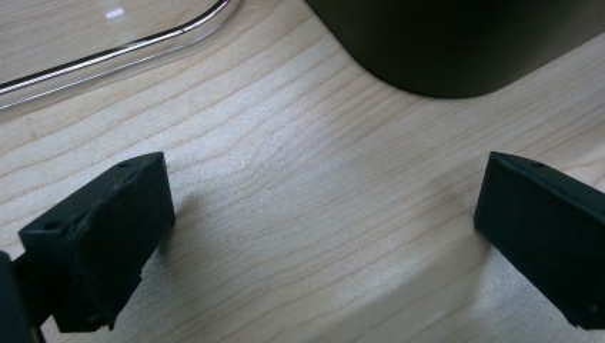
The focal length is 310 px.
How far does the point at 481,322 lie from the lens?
0.09 meters

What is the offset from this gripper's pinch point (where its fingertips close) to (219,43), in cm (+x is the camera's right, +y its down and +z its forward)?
(-4.3, -5.2, 1.0)

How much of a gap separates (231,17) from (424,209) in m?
0.10

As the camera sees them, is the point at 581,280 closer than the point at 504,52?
Yes

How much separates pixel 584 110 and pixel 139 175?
0.15 metres

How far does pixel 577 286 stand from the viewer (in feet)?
0.19

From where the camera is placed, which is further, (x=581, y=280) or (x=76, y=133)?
(x=76, y=133)

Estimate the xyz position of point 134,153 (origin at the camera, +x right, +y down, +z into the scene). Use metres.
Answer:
(-0.056, -0.006, 0.103)

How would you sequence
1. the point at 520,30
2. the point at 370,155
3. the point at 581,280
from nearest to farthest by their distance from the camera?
the point at 581,280 < the point at 520,30 < the point at 370,155

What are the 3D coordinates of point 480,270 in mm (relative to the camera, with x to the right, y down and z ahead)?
(53, 29, 91)

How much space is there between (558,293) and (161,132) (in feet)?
0.38

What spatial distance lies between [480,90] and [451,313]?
0.07 meters

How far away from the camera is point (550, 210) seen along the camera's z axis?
0.206 ft

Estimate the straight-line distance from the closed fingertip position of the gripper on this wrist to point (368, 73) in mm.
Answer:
42

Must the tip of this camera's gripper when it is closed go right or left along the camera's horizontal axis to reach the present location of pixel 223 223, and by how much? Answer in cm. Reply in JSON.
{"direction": "left", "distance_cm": 3.4}

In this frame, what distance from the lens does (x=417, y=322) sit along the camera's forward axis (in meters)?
0.09

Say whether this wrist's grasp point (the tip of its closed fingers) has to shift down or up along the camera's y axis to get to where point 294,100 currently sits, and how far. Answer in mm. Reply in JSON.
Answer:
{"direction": "up", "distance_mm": 28}

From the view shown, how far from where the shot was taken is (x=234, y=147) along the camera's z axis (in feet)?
0.34

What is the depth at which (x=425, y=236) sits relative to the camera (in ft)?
0.31

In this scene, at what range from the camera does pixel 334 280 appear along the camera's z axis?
0.09 meters

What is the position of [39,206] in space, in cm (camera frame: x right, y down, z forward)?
(-8.2, 1.1, 9.6)

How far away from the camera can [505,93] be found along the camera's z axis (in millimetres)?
116

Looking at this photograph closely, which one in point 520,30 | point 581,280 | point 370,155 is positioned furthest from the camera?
point 370,155

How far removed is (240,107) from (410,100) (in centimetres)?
6.2

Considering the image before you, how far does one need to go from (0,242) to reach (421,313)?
0.12 m

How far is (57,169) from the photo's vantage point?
10.0cm
